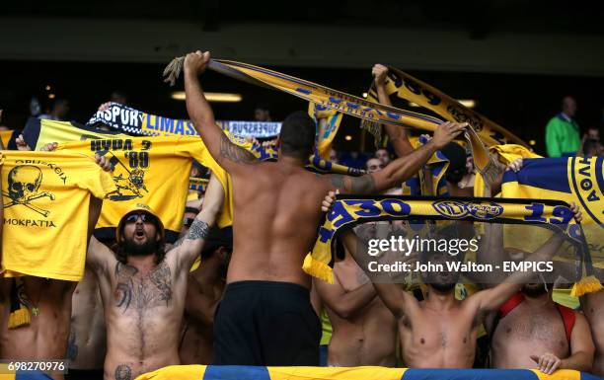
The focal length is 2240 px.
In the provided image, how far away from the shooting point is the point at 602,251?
559 inches

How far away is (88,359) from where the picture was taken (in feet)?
51.5

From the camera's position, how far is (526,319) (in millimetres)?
14336

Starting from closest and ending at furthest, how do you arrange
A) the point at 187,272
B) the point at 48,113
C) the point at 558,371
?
the point at 558,371, the point at 187,272, the point at 48,113

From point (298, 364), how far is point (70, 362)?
327 cm

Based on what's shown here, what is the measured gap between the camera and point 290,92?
47.6 feet

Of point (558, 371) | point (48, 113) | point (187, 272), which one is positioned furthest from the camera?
point (48, 113)

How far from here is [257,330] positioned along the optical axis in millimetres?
12750

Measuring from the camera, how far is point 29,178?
1385cm

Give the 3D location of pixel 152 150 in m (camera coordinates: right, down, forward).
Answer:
(-1.05, -0.28, 15.74)

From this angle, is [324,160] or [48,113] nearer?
[324,160]

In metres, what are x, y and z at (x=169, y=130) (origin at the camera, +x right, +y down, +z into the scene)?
(-1.04, -0.46, 17.53)

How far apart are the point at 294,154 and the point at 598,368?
2439 mm

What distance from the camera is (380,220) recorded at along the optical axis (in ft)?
43.6

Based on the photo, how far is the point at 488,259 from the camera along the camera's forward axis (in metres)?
14.3

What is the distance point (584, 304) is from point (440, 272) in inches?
44.8

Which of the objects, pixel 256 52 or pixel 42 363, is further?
pixel 256 52

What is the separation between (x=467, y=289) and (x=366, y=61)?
44.7 ft

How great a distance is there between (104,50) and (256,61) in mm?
1934

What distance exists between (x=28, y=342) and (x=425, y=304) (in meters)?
2.51

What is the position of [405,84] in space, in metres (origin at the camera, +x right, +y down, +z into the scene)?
(0.74, -0.76, 16.05)

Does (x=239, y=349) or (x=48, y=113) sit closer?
(x=239, y=349)

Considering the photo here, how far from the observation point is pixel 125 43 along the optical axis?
2836cm
